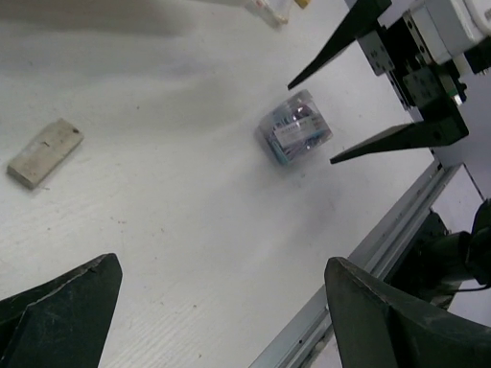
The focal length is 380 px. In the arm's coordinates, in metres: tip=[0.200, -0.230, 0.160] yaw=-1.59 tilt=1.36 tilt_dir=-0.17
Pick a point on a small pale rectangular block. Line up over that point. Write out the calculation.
Small pale rectangular block: pixel (45, 153)
Where the gripper would land: (103, 317)
Offset right in the picture ≈ -0.060 m
Offset up in the picture ≈ 0.101 m
Picture right, in the arm's axes = (cos(yaw), sin(yaw)) = (cos(-1.59), sin(-1.59)) = (-0.019, -1.000)
Picture up, in the arm's axes = (-sin(yaw), cos(yaw)) = (1.000, -0.019)
Move = offset right × picture right + offset up × picture up = -0.060 × (-0.019, -1.000) + 0.101 × (1.000, -0.019) = (0.102, 0.058) m
Goal = tip + move = (0.200, -0.230) + (0.102, 0.058) = (0.302, -0.172) m
Length of the move = √(0.102² + 0.058²) = 0.117 m
Lined up before moving (within 0.02 m)? 0.117 ≥ 0.02, so no
